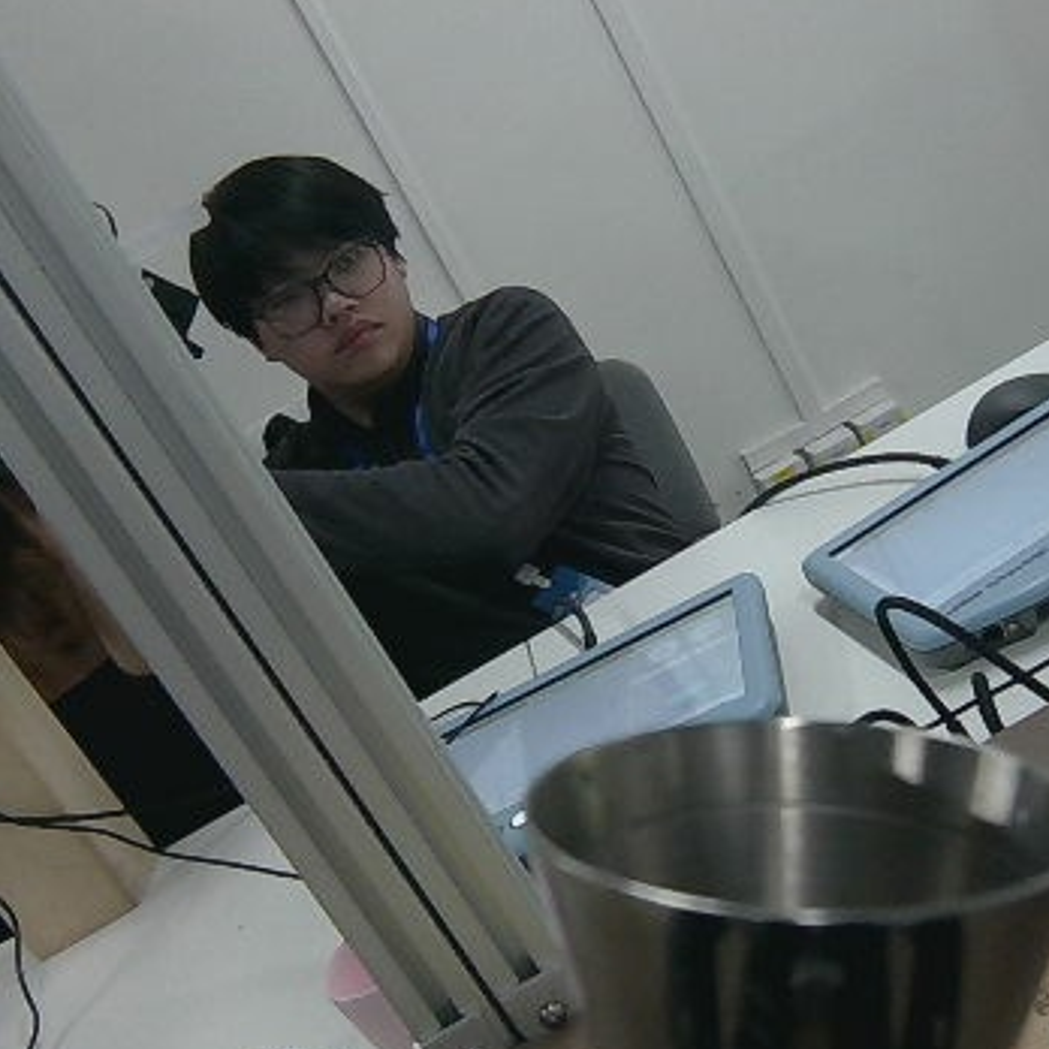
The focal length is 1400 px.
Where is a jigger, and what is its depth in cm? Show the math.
Location: (809, 914)
Edges: (580, 991), (1032, 991)
Size in pixels = 1032 - 580 = 452 px
True size: about 4.5 cm
Distance from the camera = focal length * true size / size in pixels = 1400 * 4.5 / 452 = 13.9 cm
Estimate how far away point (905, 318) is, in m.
2.486
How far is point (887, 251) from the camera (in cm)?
245.0
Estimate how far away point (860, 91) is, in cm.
237.2
